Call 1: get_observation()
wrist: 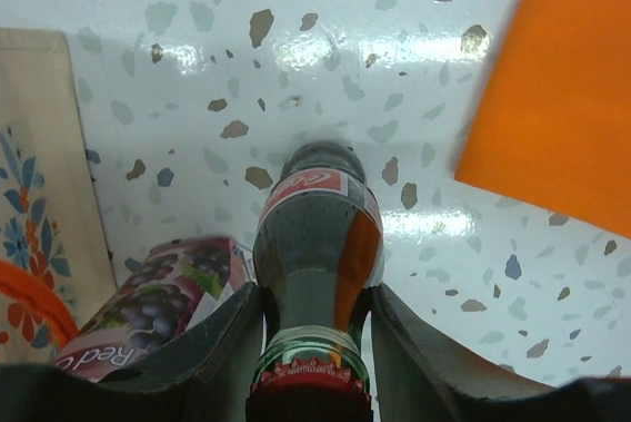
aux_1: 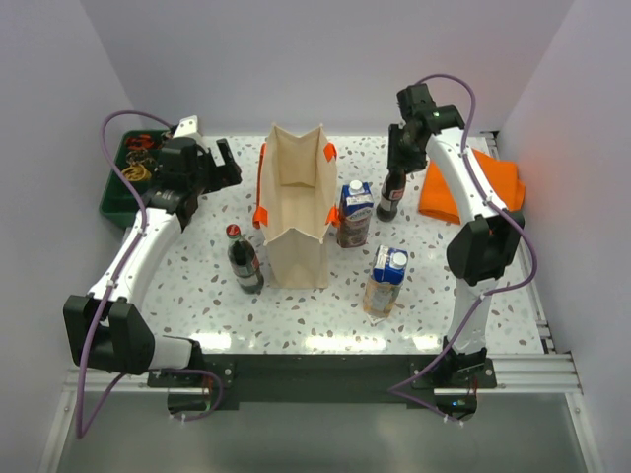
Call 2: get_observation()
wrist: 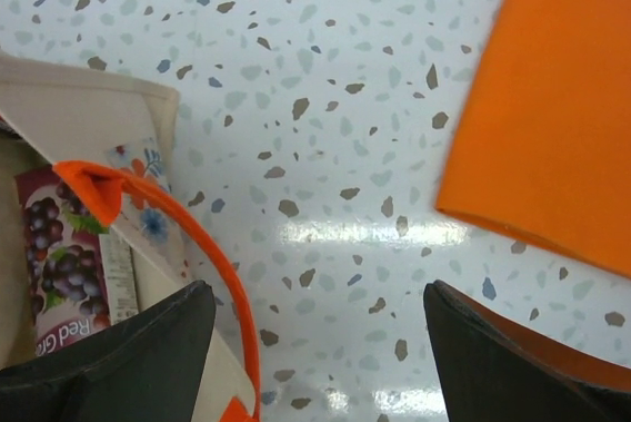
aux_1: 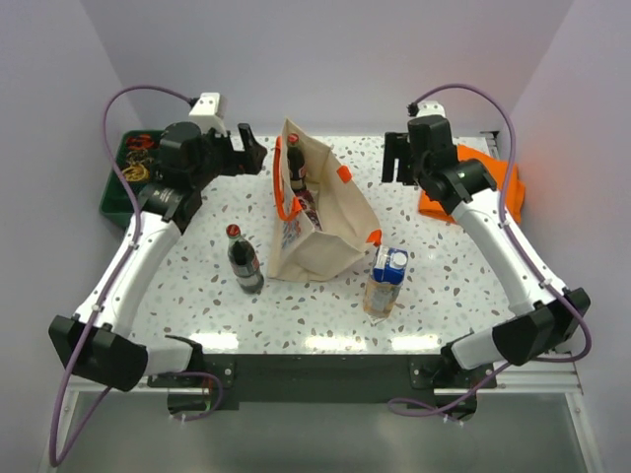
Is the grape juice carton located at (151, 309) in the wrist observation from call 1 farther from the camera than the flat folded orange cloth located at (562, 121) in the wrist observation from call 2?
no
